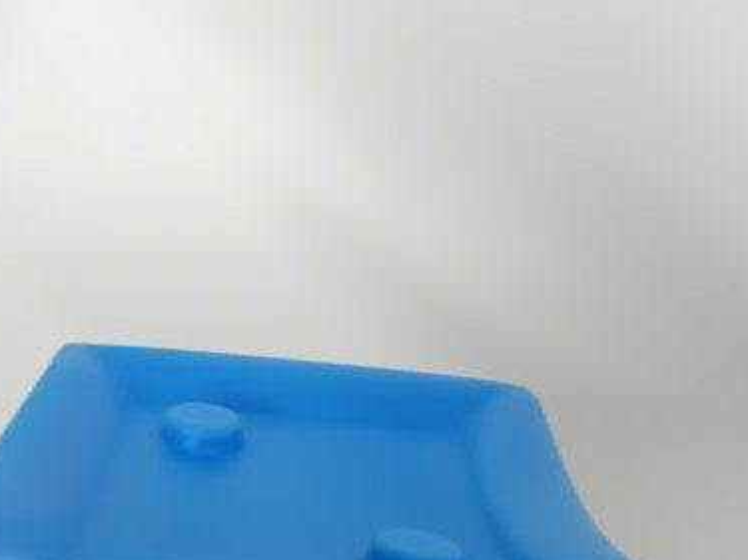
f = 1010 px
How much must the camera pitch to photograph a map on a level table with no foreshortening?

Approximately 13°

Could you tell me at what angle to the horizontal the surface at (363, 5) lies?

Approximately 0°

